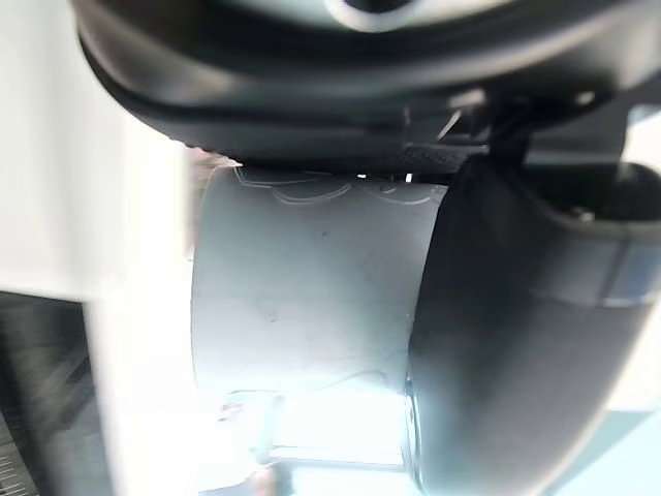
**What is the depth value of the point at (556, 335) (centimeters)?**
4.6 centimeters from the camera.

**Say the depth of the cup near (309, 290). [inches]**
Roughly 2.9 inches.

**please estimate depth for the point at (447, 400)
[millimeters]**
Roughly 61 millimeters.

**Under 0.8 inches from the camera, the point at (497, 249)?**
no

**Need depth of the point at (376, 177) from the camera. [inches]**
That's 3.2 inches.

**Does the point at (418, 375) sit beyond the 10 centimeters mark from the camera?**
no

